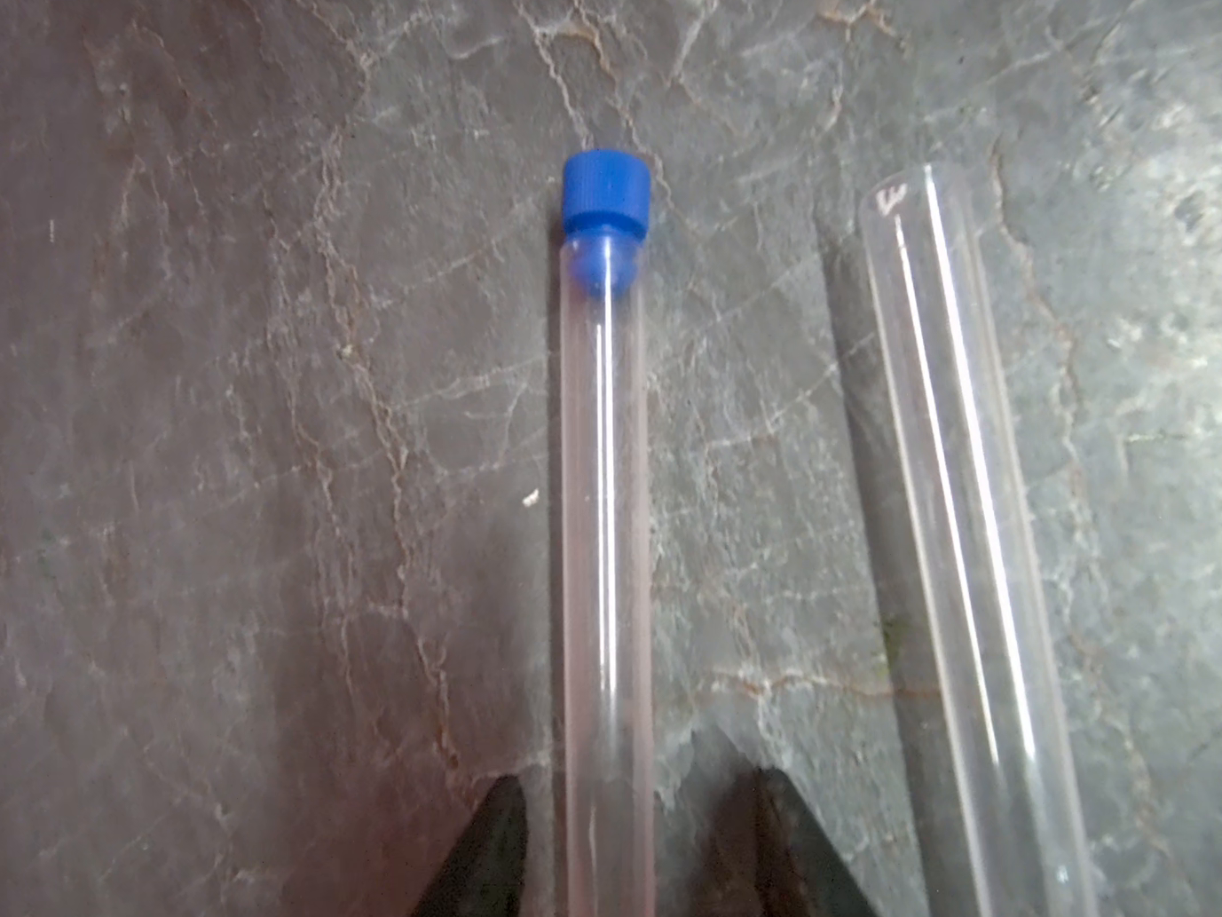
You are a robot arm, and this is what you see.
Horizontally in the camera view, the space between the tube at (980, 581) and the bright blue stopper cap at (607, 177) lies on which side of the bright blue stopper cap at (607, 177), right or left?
right

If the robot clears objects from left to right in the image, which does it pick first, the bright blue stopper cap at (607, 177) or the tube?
the bright blue stopper cap

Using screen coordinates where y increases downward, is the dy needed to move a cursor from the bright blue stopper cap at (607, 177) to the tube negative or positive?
positive

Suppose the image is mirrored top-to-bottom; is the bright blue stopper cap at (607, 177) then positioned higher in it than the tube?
no

